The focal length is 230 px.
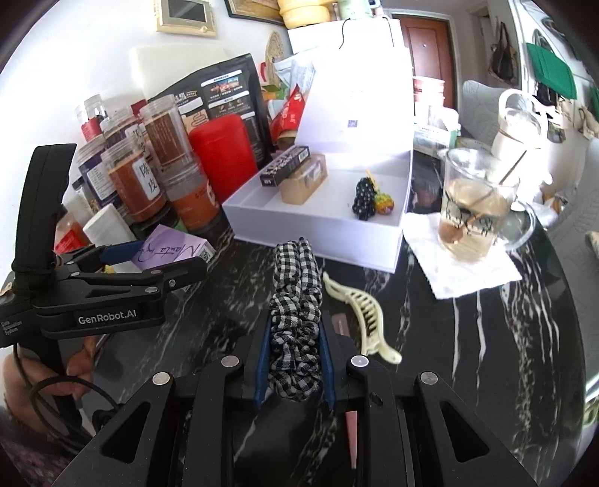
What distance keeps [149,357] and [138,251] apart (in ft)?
0.402

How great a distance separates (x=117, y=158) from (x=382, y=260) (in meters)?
0.344

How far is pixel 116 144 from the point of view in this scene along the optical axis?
204 millimetres

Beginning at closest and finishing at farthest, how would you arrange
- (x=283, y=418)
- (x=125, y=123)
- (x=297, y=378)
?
(x=297, y=378), (x=283, y=418), (x=125, y=123)

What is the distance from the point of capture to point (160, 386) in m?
0.057

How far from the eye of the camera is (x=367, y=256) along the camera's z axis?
0.234 meters

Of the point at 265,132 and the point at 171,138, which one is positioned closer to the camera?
the point at 171,138

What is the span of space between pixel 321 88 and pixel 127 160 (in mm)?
406

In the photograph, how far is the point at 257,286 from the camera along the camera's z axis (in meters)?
0.257

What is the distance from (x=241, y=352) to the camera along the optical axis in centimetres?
8.4

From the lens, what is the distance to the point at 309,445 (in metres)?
0.131

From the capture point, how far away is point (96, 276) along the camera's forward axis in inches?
3.85

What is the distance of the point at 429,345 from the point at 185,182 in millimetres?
363

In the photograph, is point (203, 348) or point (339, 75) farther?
point (339, 75)

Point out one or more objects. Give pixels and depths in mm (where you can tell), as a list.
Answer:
- open white box (318, 224): 236 mm
- black-and-white checked scrunchie (297, 311): 111 mm
- table (467, 355): 146 mm
- pink bar (340, 324): 189 mm
- glass mug (471, 209)

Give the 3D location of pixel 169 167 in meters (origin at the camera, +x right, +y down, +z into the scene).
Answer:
(-0.189, -0.134, 0.294)

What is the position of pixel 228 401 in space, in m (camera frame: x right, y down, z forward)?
(-0.021, 0.047, 0.061)

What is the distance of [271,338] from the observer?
10.1cm
